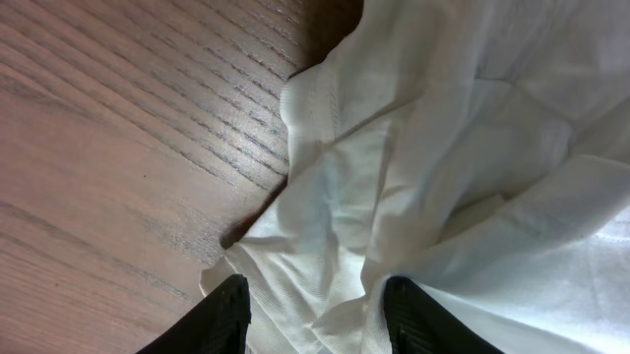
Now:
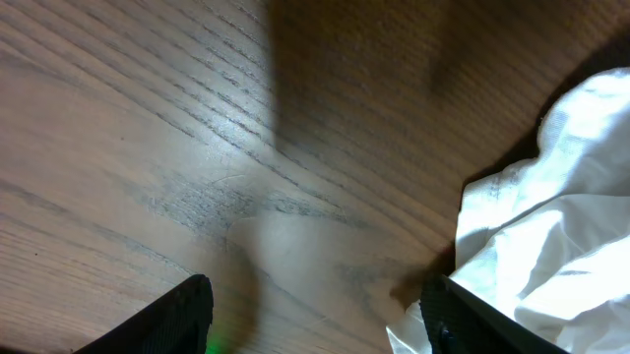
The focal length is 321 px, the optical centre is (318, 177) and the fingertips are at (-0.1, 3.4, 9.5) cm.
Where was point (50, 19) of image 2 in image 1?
[78, 57]
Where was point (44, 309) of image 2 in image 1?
[62, 337]
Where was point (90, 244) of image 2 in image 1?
[110, 277]
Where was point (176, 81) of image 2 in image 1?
[202, 120]
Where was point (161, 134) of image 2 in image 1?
[185, 173]
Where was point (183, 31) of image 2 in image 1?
[210, 70]
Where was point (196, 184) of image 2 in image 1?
[218, 223]
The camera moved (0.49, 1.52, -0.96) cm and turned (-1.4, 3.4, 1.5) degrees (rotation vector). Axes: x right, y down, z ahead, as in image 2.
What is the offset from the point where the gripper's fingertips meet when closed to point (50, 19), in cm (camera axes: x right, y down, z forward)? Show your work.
In image 1: (78, 57)
Lens distortion: small
Corrected for the turn = (78, 57) rotated by (1.4, -3.4, -1.5) degrees = (41, 49)
Parallax in y = 49 − 19 = 30 px
Pixels from centre = 49 − 177 = -128 px
Depth = (focal length × move down − pixels from centre × move ahead) / parallax = (321 × 1.52 − (-128) × (-0.96)) / 30 = (487.92 − 122.88) / 30 = 365.04 / 30 = 12.2 cm
Right of the camera = (x − centre x) × depth / focal length = (50 − 318) × 12.2 / 321 = -10.2 cm
Down from the camera = (y − centre y) × depth / focal length = (19 − 177) × 12.2 / 321 = -6.0 cm
From the fingertips = (right, down, depth) − fingertips = (-10.2, -6.0, 12.2) − (-0.1, 3.4, 9.5) = (-10.1, -9.4, 2.7) cm
Between the fingers? no
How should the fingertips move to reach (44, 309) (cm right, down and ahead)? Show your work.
In image 1: (62, 337)
Lens distortion: small
Corrected for the turn = (62, 337) rotated by (1.4, -3.4, -1.5) degrees = (37, 342)
Parallax in y = 342 − 309 = 33 px
Pixels from centre = 342 − 177 = 165 px
Depth = (focal length × move down − pixels from centre × move ahead) / parallax = (321 × 1.52 − 165 × (-0.96)) / 33 = (487.92 − (-158.4)) / 33 = 646.32 / 33 = 19.6 cm
Right of the camera ≈ -17.0 cm
Down from the camera ≈ 8.2 cm
From the fingertips = (right, down, depth) − fingertips = (-17.0, 8.2, 19.6) − (-0.1, 3.4, 9.5) = (-16.9, 4.8, 10.1) cm
Between the fingers? no
